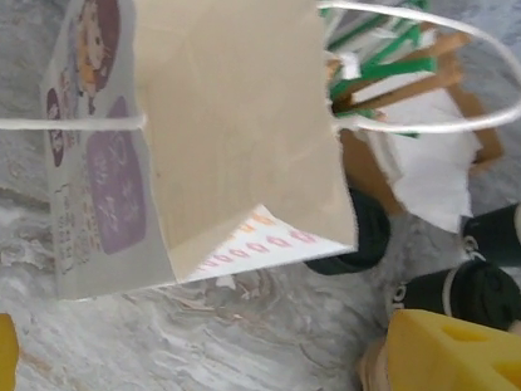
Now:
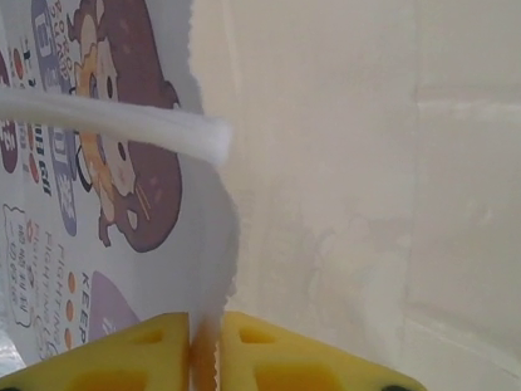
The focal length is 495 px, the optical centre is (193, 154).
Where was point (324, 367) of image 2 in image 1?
on the gripper
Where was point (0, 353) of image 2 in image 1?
out of view
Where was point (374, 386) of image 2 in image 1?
on the gripper
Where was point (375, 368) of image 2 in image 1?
on the gripper
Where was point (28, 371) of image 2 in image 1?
on the gripper
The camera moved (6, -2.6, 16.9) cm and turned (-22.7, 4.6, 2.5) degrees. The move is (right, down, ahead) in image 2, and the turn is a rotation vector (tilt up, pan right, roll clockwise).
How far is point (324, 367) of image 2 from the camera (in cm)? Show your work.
Same point in image 1: it moves with the camera, so can't triangulate
Depth by eye ≈ 7.0 cm
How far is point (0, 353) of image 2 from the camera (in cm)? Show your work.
Same point in image 1: out of view, so can't triangulate
Depth by eye ≈ 32.4 cm
